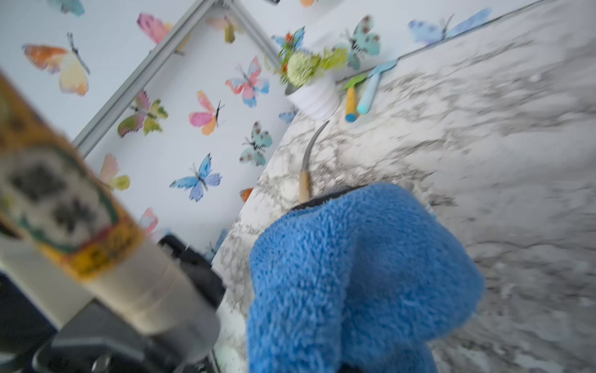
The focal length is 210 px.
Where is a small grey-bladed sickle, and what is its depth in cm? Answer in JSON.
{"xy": [309, 148], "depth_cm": 55.7}
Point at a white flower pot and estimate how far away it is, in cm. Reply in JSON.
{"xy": [315, 97], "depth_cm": 52.1}
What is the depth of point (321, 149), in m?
0.517
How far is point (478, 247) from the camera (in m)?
0.218
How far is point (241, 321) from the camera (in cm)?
40.6
